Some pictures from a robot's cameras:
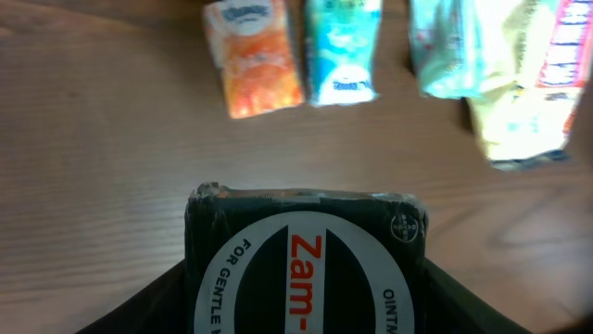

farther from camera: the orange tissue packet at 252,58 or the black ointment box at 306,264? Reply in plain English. The orange tissue packet is the more distant one.
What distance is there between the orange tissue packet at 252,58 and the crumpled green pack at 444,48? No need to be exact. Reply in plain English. I get 6 inches.
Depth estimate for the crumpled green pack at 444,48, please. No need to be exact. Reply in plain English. Around 9 inches.
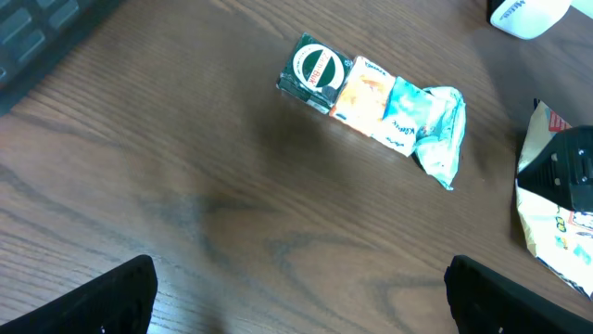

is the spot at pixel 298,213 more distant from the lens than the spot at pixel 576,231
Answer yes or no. No.
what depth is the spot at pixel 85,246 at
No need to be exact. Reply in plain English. Close to 9 inches.
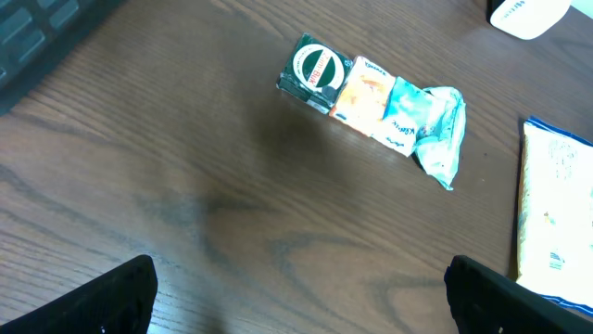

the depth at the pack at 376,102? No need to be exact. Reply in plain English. About 12 inches from the camera.
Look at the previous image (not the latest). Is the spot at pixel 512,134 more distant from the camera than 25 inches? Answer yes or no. No.
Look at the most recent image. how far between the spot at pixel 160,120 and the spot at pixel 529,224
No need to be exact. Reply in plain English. Roughly 16 inches in a straight line.
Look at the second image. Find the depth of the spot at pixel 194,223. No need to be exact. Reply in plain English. Roughly 10 inches from the viewpoint.
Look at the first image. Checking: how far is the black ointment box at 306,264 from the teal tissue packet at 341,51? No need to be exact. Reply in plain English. 7 inches
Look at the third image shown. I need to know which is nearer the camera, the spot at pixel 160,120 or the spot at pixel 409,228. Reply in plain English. It's the spot at pixel 160,120.
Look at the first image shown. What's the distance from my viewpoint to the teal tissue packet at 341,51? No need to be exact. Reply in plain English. About 8 inches.
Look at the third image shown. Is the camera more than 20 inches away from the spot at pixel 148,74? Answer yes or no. No.
